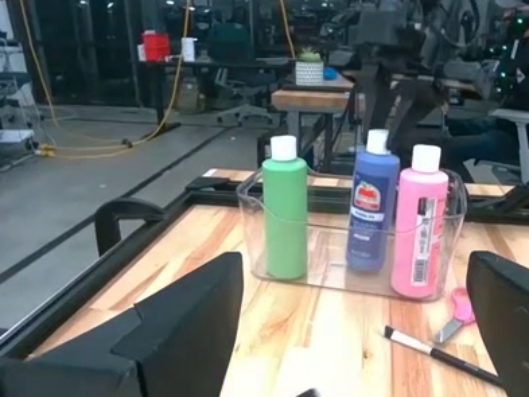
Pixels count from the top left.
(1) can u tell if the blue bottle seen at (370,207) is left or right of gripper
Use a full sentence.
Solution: Horizontally, the blue bottle seen at (370,207) is offset from the gripper to the right.
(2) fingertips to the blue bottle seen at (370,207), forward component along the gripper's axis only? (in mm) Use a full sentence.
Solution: Looking down the gripper's axis, the fingertips are behind the blue bottle seen at (370,207) by 361 millimeters.
